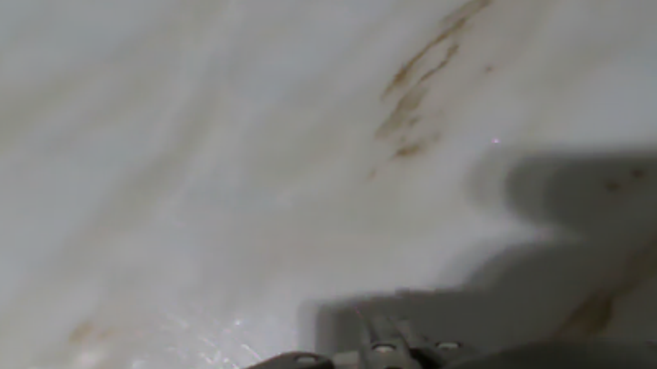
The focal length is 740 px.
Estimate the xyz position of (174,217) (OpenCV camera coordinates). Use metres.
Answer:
(-0.060, 0.013, 0.283)

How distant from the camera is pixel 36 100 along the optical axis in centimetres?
29.4

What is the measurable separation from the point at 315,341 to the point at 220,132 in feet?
0.289

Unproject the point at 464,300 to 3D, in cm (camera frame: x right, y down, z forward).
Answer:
(4.9, 4.2, 27.3)

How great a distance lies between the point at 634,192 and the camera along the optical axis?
27.7 cm

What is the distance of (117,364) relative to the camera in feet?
0.901

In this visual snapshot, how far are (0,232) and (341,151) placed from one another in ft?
0.455

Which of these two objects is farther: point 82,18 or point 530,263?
point 82,18

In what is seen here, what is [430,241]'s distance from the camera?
0.277 meters

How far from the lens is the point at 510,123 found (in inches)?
11.16

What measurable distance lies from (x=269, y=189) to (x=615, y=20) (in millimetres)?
145

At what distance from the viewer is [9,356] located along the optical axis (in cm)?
27.7

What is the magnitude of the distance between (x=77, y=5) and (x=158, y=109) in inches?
2.31

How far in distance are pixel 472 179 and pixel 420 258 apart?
0.115 feet

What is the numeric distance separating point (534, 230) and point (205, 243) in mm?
121

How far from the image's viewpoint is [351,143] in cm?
28.5

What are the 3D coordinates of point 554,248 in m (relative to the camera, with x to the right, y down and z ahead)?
(0.080, 0.023, 0.275)

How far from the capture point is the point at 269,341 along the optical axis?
273mm

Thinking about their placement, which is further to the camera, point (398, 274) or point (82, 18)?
point (82, 18)

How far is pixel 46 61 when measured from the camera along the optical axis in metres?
0.297
